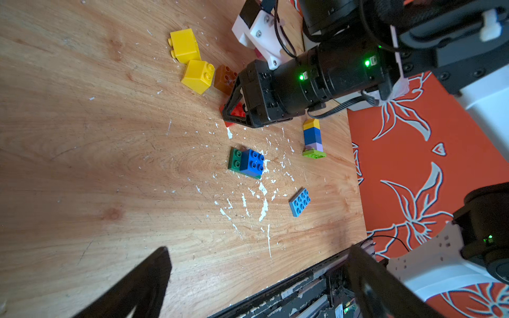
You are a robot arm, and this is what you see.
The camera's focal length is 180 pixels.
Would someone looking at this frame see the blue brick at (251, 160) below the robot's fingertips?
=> No.
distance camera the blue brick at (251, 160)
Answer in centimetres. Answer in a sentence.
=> The blue brick at (251, 160) has a depth from the camera of 29 cm.
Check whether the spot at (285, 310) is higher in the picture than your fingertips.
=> No.
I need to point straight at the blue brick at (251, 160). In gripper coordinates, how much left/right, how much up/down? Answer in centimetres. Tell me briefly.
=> You'd move 1 cm to the left and 5 cm down.
